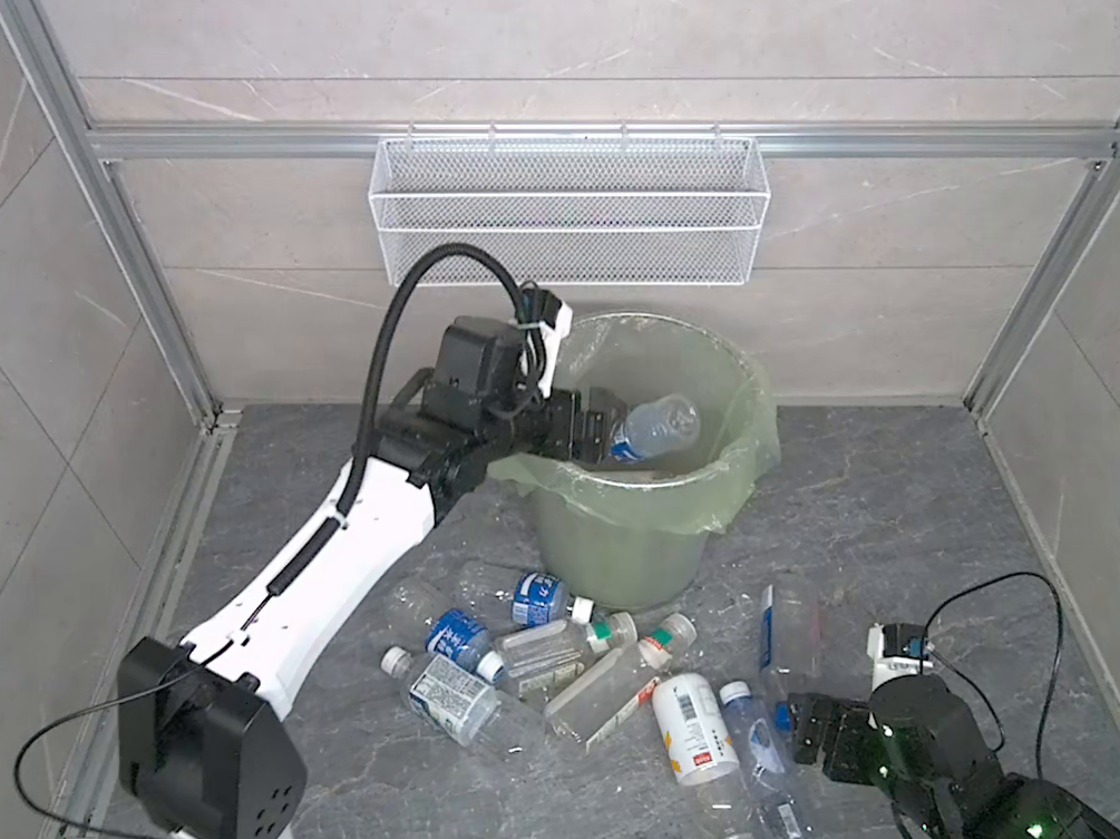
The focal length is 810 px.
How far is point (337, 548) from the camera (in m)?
0.52
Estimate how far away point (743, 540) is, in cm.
107.7
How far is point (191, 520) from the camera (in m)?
1.12
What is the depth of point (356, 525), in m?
0.53
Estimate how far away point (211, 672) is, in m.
0.46
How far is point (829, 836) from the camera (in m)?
0.84
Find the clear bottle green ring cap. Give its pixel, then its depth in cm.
(535, 662), 90.2 cm
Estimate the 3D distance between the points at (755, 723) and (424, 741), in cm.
37.1
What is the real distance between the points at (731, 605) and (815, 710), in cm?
29.2
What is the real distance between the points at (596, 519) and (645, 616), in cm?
21.8
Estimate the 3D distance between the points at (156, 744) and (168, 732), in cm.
3.4
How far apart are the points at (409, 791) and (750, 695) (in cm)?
38.7
